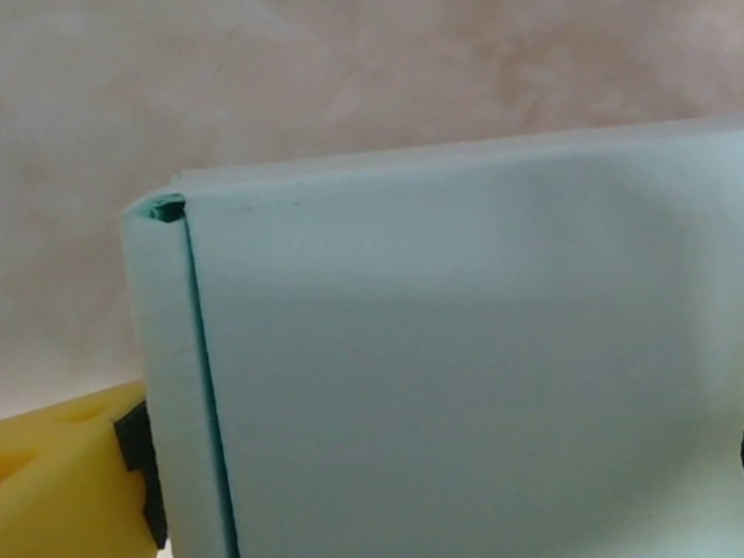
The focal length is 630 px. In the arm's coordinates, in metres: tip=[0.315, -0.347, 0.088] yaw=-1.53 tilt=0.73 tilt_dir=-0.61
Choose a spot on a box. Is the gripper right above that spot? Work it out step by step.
Box: at (472, 353)
Going straight down, the gripper lands at: (470, 419)
Offset right in the picture ≈ -0.006 m
Offset up in the picture ≈ 0.012 m
Picture right, in the arm's axes = (cos(yaw), sin(yaw)) = (cos(-1.53), sin(-1.53)) = (0.041, -0.999)
Picture up, in the arm's axes = (-sin(yaw), cos(yaw)) = (0.999, 0.041)
Move = offset right × picture right + offset up × picture up = -0.006 × (0.041, -0.999) + 0.012 × (0.999, 0.041) = (0.012, 0.006) m
Target = tip + move = (0.315, -0.347) + (0.012, 0.006) = (0.327, -0.341) m
Length of the move = √(0.012² + 0.006²) = 0.013 m
Lined up (within 0.02 m)? 0.013 < 0.02, so yes
